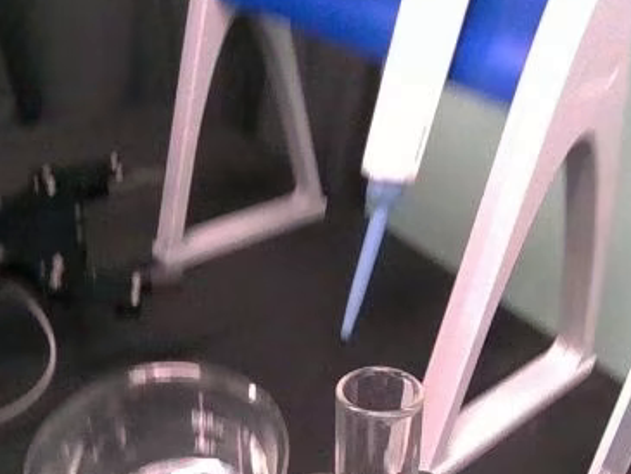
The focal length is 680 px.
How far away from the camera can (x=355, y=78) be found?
3.379ft

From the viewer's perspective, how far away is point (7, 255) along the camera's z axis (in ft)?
1.226

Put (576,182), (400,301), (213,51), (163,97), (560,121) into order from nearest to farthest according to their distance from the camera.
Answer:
1. (560,121)
2. (576,182)
3. (213,51)
4. (400,301)
5. (163,97)

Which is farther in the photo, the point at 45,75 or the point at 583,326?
the point at 45,75

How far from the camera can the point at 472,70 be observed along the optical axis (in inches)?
12.85

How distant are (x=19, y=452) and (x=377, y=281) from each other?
299 millimetres

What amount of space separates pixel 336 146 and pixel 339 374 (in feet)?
2.128

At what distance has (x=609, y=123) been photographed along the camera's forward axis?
1.070 ft

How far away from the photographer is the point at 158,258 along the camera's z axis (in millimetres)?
572

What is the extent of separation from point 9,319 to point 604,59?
1.402 ft

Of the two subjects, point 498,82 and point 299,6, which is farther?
point 299,6

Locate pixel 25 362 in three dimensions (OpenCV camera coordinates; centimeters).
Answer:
(-20.0, 8.6, 46.2)

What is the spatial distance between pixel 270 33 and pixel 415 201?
22.63 inches

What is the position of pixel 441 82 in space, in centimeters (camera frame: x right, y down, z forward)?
(6.0, -7.3, 32.8)

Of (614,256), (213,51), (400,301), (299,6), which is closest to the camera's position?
(299,6)

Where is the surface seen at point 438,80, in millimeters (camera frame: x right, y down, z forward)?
(58, -73, 324)

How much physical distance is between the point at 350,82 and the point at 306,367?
0.637 m

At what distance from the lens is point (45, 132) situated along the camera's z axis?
0.802m

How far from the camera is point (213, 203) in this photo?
26.57 inches

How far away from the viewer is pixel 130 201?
66.3 cm

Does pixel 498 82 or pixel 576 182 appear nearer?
pixel 498 82

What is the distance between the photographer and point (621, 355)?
0.831 meters

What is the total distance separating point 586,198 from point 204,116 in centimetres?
55.9
